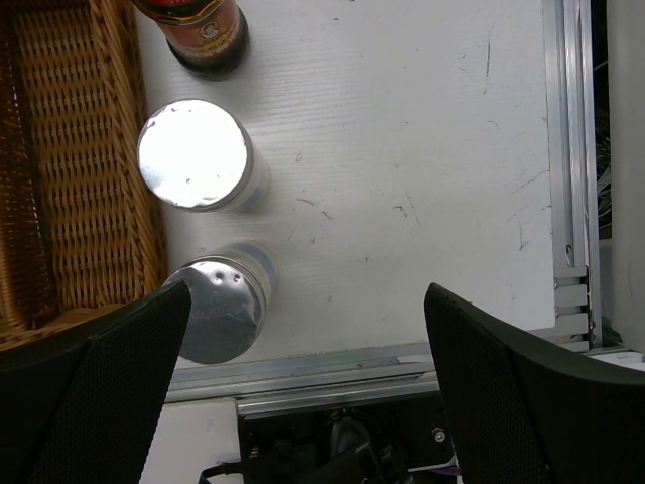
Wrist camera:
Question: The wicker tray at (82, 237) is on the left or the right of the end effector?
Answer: left

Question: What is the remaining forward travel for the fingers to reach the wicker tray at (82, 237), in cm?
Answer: 13.6 cm

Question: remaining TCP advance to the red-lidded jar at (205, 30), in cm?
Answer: 19.1 cm

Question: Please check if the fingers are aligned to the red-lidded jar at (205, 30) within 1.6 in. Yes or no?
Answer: no

